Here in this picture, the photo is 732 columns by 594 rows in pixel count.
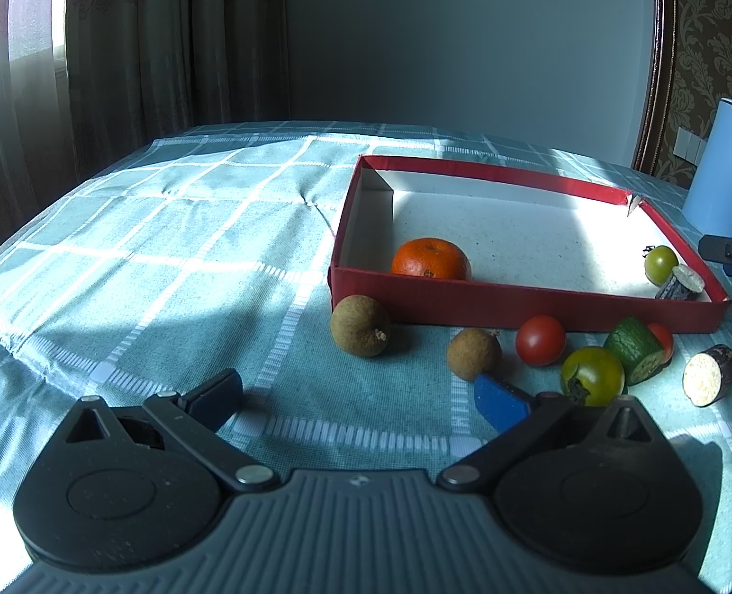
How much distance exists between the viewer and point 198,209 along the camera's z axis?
0.292 metres

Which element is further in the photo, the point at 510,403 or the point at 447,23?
the point at 447,23

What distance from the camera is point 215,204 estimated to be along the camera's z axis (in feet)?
0.984

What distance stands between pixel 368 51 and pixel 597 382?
47.77 inches

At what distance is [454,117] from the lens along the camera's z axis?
1025 millimetres

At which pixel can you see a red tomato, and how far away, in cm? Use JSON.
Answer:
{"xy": [541, 340], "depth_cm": 16.1}

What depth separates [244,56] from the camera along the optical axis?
92.0 centimetres

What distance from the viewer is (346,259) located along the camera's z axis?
0.212m

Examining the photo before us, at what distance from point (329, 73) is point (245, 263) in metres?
1.144

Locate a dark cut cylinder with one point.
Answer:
[682, 283]

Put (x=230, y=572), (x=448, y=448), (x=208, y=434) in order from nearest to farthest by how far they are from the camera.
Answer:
(x=230, y=572)
(x=208, y=434)
(x=448, y=448)

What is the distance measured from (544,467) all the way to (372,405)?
10.0cm

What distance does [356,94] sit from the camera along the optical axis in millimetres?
1092

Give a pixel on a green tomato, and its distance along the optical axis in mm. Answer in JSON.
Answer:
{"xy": [660, 265], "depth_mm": 216}

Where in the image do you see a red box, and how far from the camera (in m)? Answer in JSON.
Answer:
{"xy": [510, 302], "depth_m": 0.173}

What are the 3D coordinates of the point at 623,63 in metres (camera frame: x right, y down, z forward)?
(0.782, -0.693, 0.667)

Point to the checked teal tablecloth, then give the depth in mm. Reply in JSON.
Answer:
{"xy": [155, 252], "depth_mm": 237}

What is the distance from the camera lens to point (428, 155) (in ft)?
1.410

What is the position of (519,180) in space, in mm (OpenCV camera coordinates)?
(153, -115, 315)

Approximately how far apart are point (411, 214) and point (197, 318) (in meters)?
0.190

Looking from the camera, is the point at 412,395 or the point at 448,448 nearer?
the point at 448,448

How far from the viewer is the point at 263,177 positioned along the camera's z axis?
34.7 cm
